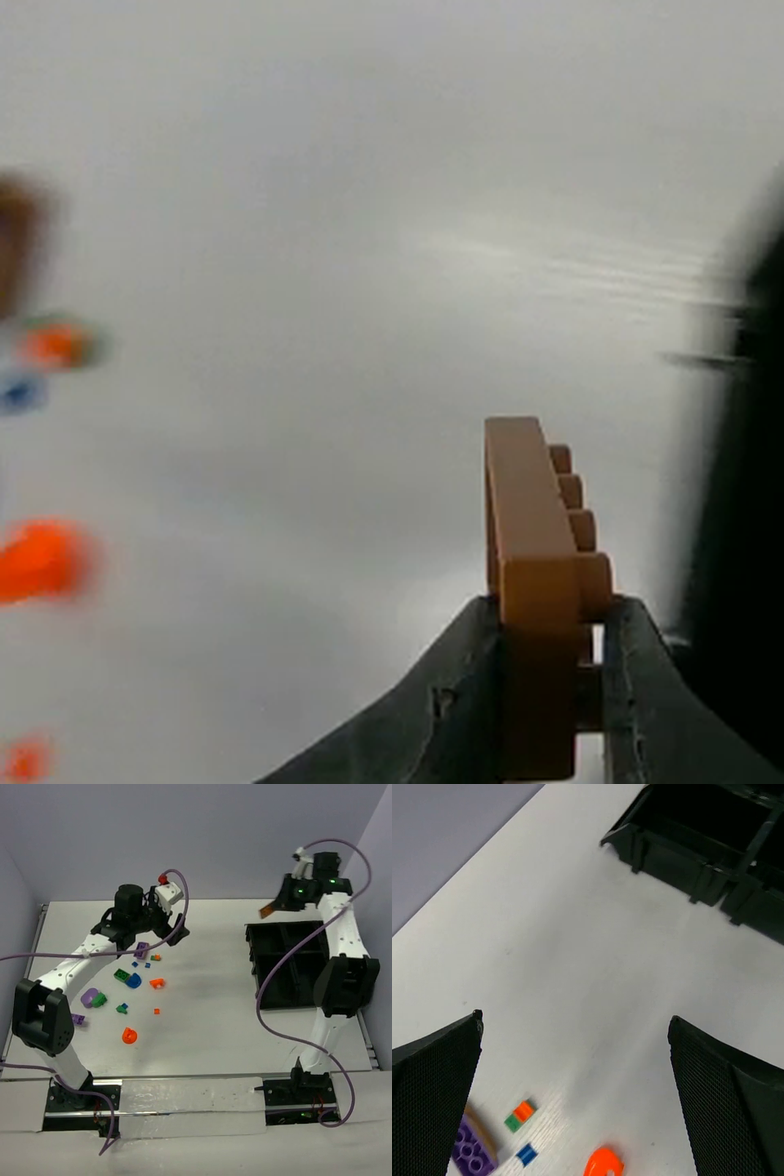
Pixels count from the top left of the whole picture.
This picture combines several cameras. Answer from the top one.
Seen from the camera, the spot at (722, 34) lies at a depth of 34.6 cm.
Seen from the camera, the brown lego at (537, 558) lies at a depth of 13.2 cm.
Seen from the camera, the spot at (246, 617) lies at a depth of 46.7 cm.
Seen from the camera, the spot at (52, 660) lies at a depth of 53.8 cm.
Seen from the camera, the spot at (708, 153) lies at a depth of 34.8 cm.
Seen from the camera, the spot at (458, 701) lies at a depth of 10.0 cm.
